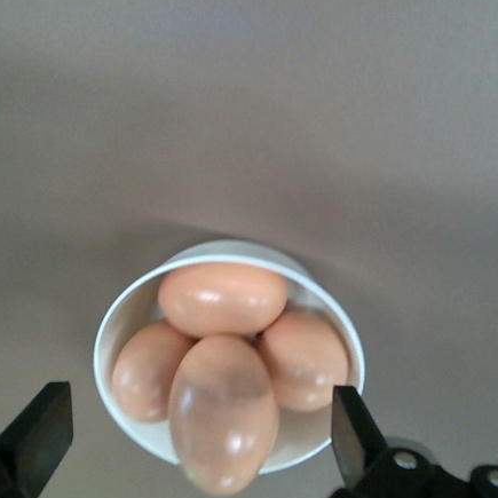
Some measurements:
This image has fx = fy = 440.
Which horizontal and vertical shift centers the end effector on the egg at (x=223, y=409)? 6 mm right; 11 mm down
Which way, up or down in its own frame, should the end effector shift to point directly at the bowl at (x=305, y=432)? down
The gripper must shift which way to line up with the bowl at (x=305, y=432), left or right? right
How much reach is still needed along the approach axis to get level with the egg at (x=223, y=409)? 10 mm
